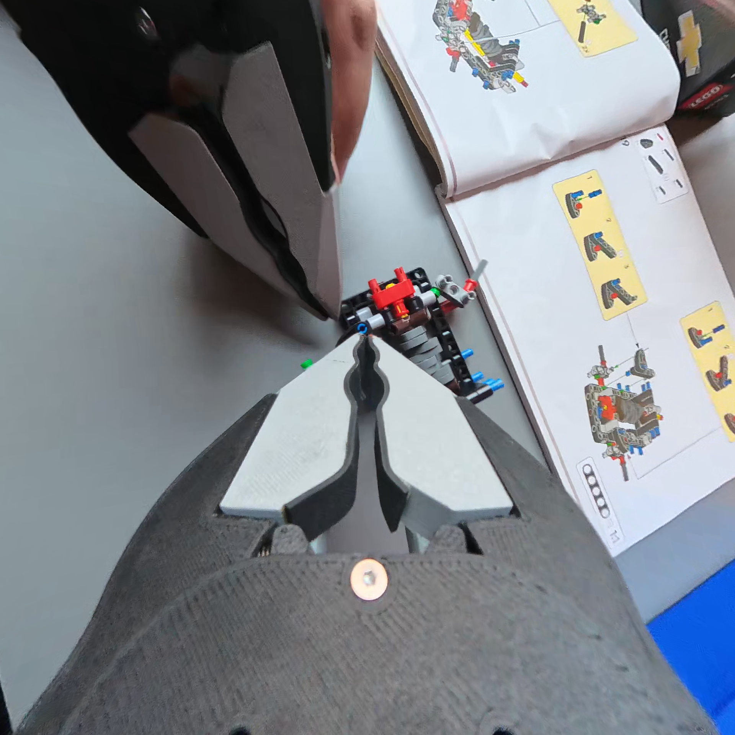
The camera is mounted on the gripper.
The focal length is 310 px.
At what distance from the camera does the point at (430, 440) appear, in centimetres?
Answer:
8.1 cm
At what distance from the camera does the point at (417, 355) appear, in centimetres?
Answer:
16.9 cm
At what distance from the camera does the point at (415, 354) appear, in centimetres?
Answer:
16.9 cm
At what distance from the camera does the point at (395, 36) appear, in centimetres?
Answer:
18.5 cm
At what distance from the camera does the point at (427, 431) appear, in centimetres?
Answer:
8.3 cm
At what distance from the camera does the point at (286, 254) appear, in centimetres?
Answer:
14.3 cm
